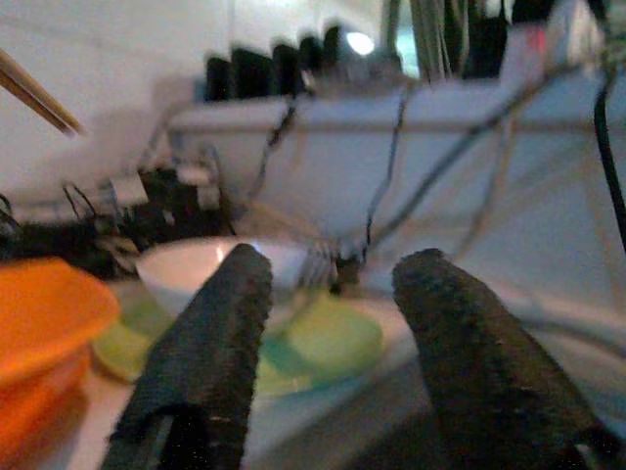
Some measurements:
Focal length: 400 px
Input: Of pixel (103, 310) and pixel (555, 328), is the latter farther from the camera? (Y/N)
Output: Y
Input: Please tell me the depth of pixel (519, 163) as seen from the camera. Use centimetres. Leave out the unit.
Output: 35.6
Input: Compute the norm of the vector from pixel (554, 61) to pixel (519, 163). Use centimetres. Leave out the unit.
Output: 9.2
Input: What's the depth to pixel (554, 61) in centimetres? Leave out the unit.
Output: 34.3
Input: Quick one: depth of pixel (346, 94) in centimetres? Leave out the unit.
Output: 47.3
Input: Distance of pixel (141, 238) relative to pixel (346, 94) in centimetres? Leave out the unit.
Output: 36.7
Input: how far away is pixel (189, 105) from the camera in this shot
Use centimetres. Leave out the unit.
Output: 79.4
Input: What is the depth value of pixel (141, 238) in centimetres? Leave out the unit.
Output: 58.9
